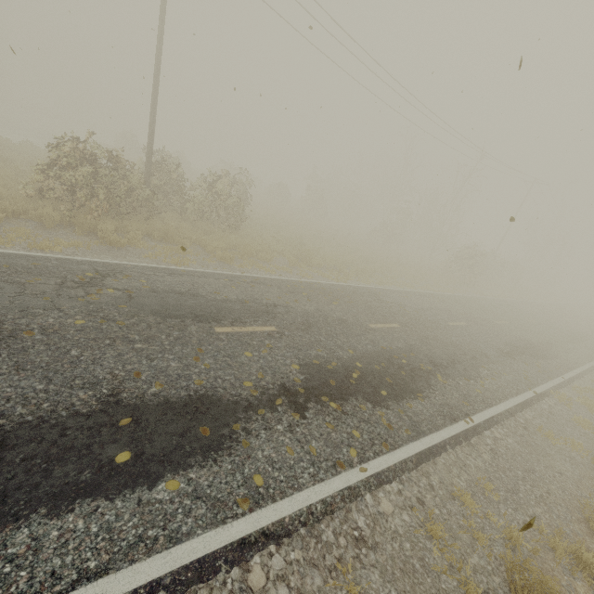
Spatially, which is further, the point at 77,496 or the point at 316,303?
the point at 316,303

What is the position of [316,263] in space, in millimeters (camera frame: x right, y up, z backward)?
(947, 1687, -14789)

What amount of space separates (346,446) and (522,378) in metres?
8.24

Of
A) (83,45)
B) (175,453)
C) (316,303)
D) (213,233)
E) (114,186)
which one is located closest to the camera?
(175,453)

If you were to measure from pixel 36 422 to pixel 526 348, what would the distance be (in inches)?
626

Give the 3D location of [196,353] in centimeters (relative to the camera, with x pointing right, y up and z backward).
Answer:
(-182, -102, -538)

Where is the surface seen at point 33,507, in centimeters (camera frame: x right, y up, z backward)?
(-242, -194, -274)

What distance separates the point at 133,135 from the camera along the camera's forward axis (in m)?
34.3

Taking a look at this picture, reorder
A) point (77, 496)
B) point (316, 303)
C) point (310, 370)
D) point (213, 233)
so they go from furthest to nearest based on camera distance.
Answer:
1. point (213, 233)
2. point (316, 303)
3. point (310, 370)
4. point (77, 496)

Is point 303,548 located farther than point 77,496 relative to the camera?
Yes

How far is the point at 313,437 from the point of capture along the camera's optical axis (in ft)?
14.9

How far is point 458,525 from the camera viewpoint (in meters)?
4.20

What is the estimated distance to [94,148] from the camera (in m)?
10.4

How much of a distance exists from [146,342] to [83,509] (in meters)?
2.71

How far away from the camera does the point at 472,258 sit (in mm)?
25156

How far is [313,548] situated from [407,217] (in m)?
33.2

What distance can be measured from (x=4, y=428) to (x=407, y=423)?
19.3 feet

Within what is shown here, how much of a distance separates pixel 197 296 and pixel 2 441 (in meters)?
4.61

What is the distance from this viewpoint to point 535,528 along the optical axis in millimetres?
4547

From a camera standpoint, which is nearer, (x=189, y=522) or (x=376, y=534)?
(x=189, y=522)

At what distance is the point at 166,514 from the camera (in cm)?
304
